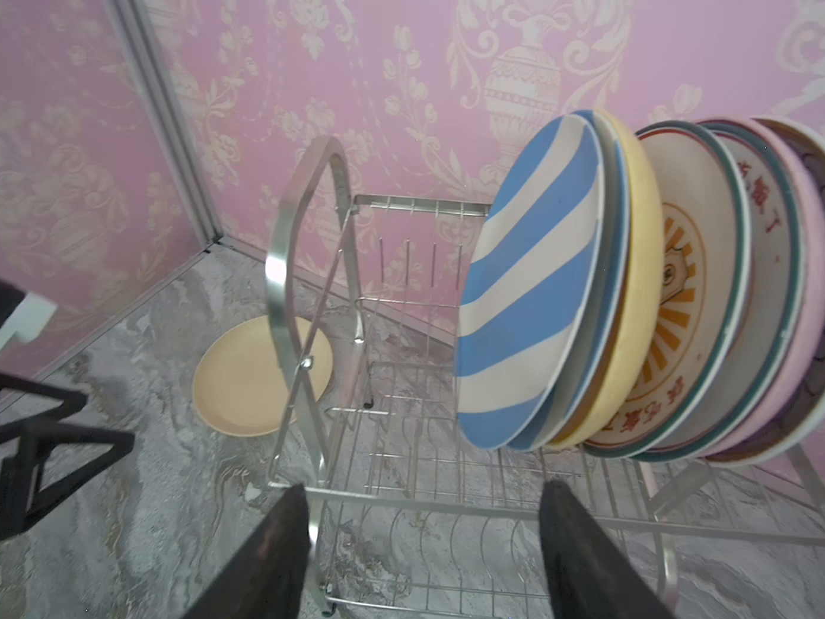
Swinging the camera left or right: which one points it more away from the cream-yellow plate seen at x=623, y=357?
Left

Would cropping away the right half of this picture keep the blue-and-white striped plate seen at x=540, y=236 in view?
No

If I add a logo on one half, which half keeps it off the part of the cream-yellow plate seen at x=623, y=357, right or left?
Left

